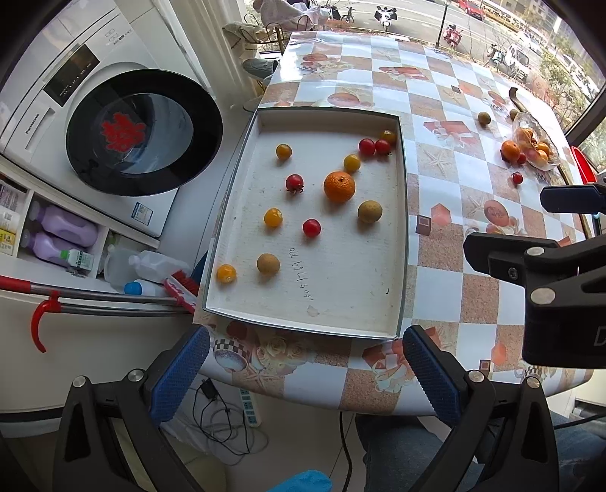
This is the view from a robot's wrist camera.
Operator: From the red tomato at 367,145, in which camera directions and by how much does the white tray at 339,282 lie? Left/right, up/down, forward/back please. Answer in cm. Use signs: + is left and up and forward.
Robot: [+4.3, -17.5, -1.8]
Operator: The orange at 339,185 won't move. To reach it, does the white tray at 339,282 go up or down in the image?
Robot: up
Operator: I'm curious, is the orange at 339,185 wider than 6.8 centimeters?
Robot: No.
